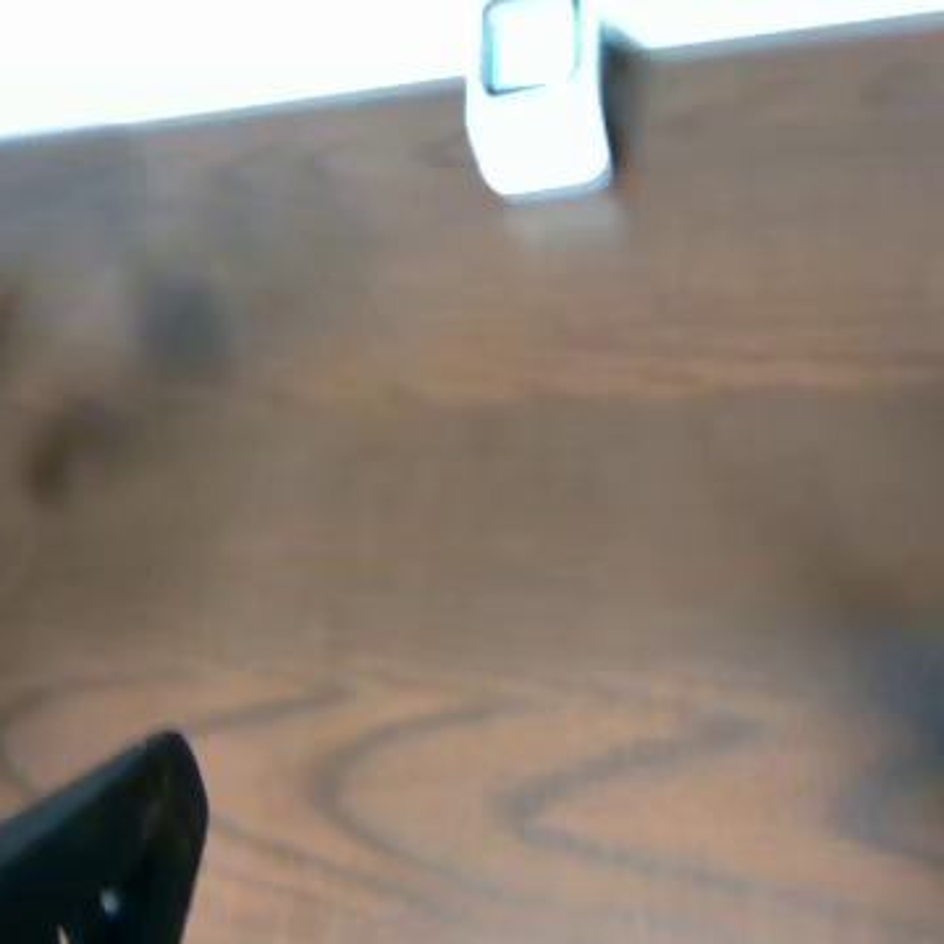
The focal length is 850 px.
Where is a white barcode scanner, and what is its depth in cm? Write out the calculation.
Position in the image: (536, 74)
Edges: (467, 103), (600, 91)
Span in the image = √((600 − 467)² + (103 − 91)²) = 134 px
Actual span ≈ 8.9 cm
Distance = focal length × actual span / span in the image = 850 × 8.9 / 134 = 56.5 cm
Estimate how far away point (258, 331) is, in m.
0.583
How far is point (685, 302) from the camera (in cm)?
50.5
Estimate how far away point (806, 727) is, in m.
0.354
